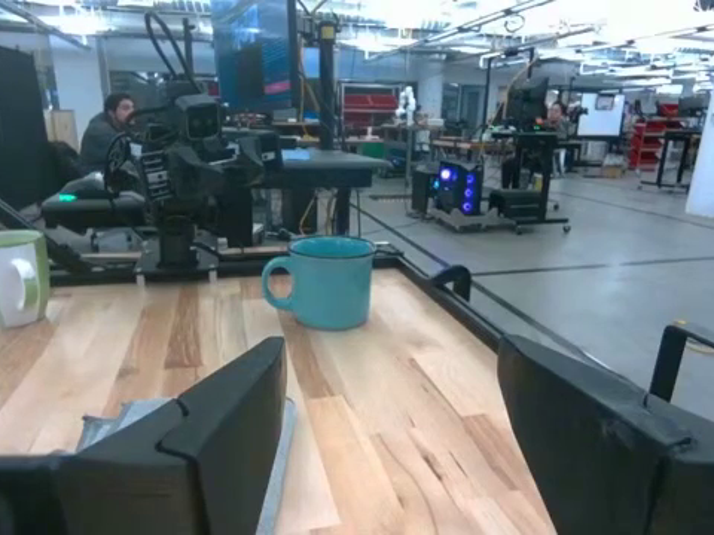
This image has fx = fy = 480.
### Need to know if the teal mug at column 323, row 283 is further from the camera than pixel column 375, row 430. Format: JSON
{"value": true}

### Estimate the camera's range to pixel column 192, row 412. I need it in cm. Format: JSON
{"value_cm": 6.9}

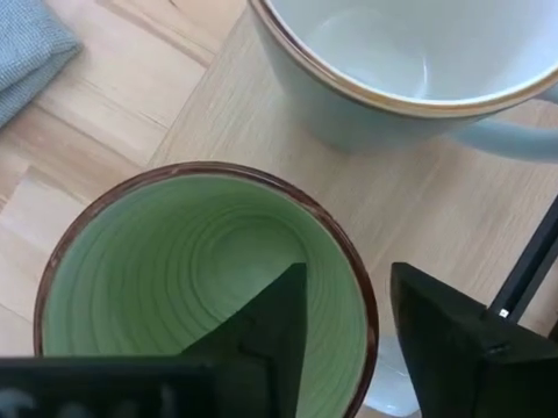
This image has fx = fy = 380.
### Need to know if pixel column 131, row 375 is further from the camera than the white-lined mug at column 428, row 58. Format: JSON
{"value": false}

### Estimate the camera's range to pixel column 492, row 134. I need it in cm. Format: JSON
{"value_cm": 13.5}

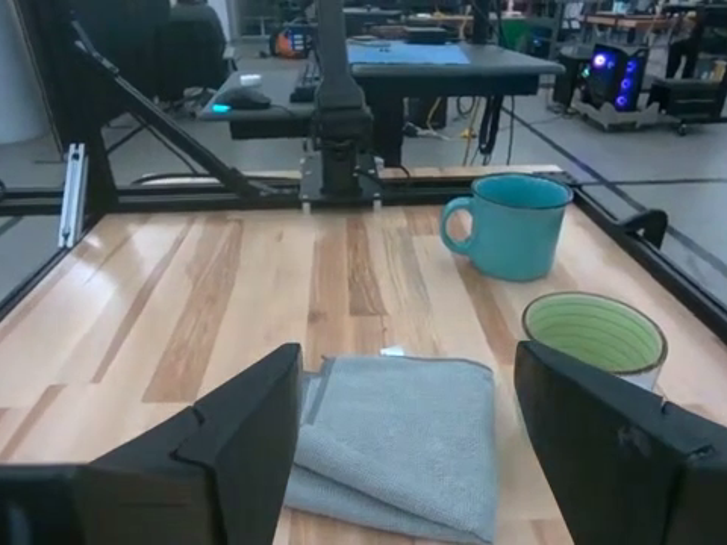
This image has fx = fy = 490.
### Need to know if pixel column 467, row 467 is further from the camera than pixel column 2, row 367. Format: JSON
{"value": false}

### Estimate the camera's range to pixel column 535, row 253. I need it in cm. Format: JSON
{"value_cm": 55.1}

